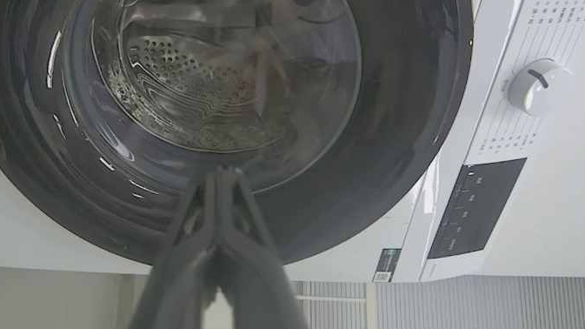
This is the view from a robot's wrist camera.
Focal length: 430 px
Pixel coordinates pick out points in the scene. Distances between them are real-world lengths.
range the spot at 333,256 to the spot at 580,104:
33.5 cm.
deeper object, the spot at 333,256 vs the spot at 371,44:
The spot at 333,256.
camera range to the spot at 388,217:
54.6 cm.
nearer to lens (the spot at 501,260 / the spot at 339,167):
The spot at 339,167.
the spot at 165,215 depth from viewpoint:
49.7 cm.
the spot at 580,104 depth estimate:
52.8 cm.
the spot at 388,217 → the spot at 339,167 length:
11.0 cm.
